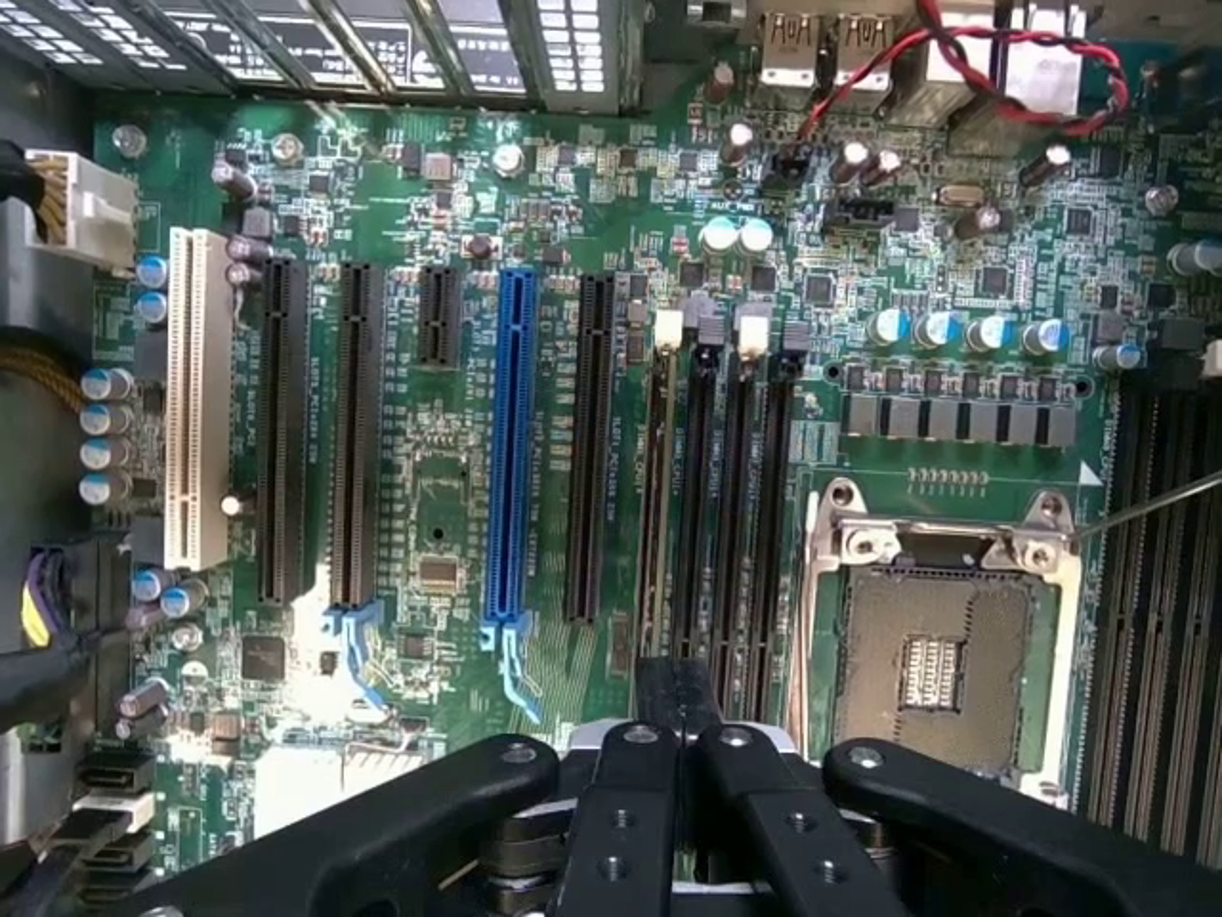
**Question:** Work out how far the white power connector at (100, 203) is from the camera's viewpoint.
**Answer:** 179 millimeters

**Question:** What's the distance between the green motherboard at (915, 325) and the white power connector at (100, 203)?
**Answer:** 205 millimeters

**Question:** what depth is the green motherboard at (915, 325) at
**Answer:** 195 millimeters

